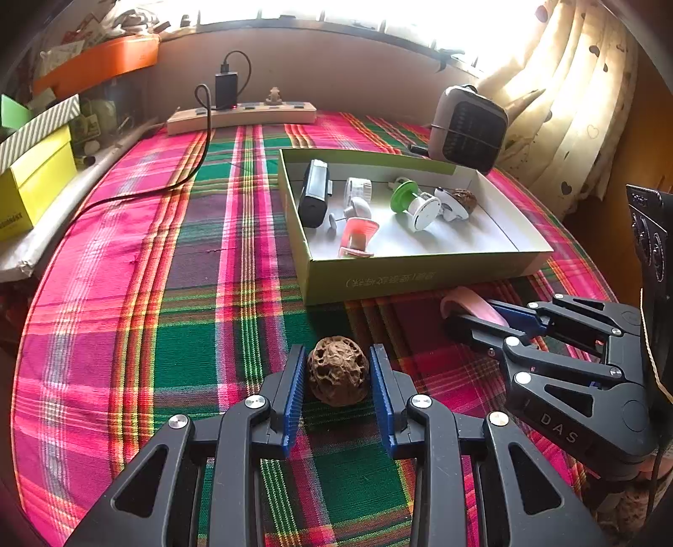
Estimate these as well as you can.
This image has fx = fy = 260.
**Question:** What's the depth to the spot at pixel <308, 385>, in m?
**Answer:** 0.120 m

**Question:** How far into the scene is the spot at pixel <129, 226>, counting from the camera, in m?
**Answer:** 0.166 m

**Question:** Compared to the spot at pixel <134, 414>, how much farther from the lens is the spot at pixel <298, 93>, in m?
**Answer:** 0.370 m

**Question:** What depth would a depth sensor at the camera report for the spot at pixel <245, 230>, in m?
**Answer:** 0.181 m

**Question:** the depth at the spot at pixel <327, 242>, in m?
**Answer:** 0.182 m

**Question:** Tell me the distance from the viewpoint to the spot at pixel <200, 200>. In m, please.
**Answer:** 0.198 m

